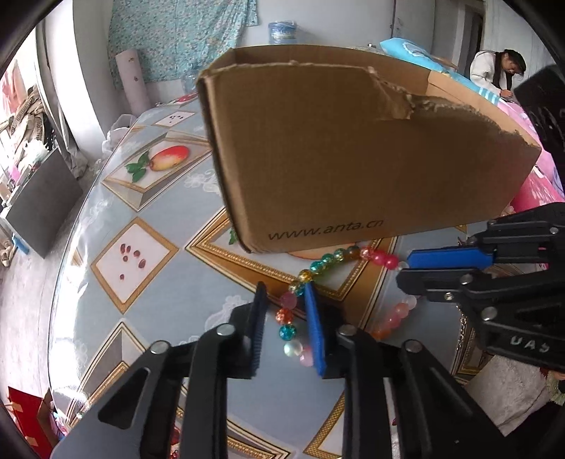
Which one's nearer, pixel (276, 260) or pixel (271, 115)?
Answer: pixel (271, 115)
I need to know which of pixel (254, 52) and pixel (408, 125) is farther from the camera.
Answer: pixel (254, 52)
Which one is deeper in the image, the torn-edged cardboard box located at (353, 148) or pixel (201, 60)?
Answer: pixel (201, 60)
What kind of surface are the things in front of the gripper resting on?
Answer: They are on a shiny grey covering printed with diamond shapes and fruit.
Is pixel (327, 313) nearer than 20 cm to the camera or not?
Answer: Yes.
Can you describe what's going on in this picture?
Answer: Black gripper fingers are near a curved string of colorful beads, with a worn cardboard box right behind it. In the background there is a cluttered room with hanging cloth, and a dark-haired person is looking down at the upper right.
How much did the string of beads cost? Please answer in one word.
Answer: Unknown
